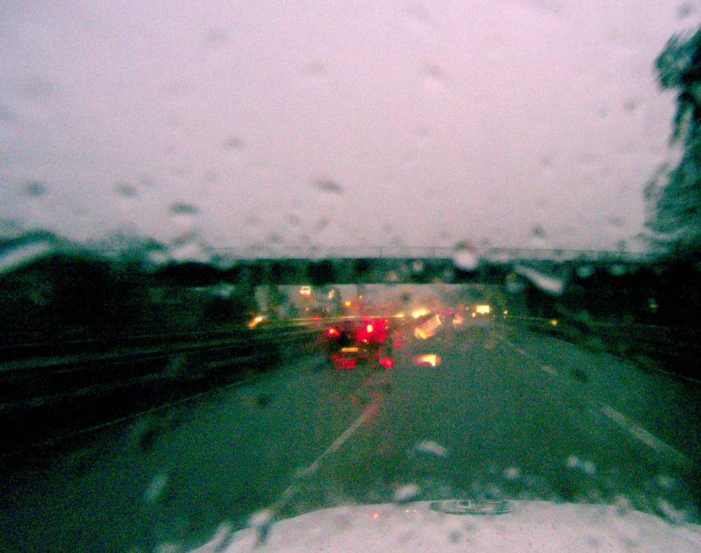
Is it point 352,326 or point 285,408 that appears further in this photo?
point 352,326

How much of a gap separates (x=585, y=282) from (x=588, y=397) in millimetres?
51396

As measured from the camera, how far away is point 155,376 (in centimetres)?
1256

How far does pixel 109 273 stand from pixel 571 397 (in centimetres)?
5019

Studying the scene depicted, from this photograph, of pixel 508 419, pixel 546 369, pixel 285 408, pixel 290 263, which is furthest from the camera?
pixel 290 263

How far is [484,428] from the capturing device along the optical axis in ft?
20.2

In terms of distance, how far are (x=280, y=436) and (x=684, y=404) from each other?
6186mm

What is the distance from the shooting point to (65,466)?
19.6 ft

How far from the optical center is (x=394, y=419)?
6.86 meters

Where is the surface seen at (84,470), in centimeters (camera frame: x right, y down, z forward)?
(-264, 197, 573)

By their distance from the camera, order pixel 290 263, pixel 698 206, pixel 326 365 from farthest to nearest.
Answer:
pixel 290 263 → pixel 698 206 → pixel 326 365

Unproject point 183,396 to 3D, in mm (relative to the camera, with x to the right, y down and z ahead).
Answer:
(-3078, 2291, 10392)

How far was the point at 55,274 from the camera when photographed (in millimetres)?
51429

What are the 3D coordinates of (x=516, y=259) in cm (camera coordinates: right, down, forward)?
(1584, -174, 4597)

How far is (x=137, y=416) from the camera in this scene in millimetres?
8719

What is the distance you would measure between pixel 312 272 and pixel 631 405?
43.3 m

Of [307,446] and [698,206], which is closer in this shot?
[307,446]

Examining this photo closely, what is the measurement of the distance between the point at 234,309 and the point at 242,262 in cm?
2880

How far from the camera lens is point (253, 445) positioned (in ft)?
20.0

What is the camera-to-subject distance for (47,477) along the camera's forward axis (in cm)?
553

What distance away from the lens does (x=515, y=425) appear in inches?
246

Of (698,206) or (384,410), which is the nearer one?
(384,410)

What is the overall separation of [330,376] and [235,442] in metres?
7.81
